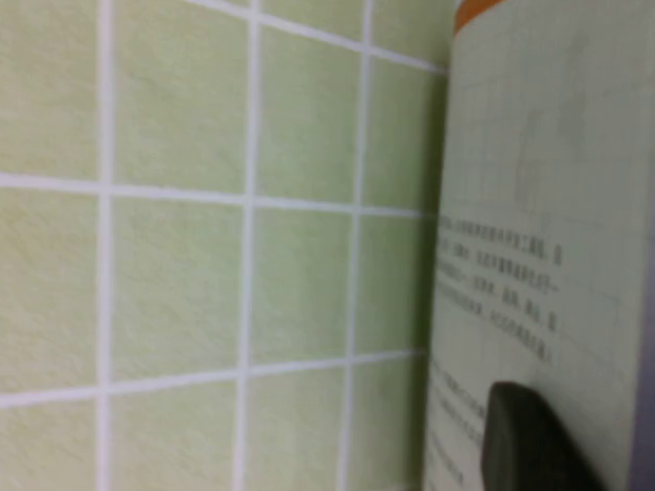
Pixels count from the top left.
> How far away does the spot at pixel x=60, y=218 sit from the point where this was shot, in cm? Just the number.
16.0
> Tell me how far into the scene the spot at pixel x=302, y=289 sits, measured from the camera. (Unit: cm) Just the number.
20.9
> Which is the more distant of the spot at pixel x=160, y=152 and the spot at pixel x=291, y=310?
spot at pixel x=291, y=310
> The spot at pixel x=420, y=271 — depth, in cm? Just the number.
23.9
